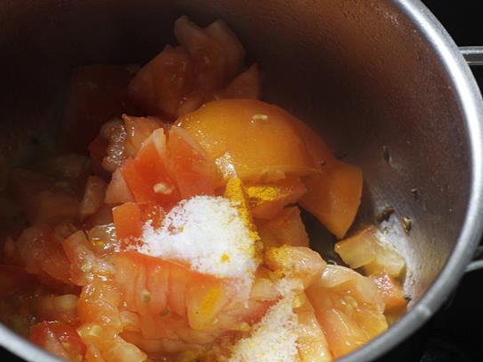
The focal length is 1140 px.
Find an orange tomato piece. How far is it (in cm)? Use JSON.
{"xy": [250, 138], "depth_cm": 37.3}
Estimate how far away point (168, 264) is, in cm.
34.5
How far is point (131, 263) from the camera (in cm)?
34.8
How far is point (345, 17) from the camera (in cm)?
36.7
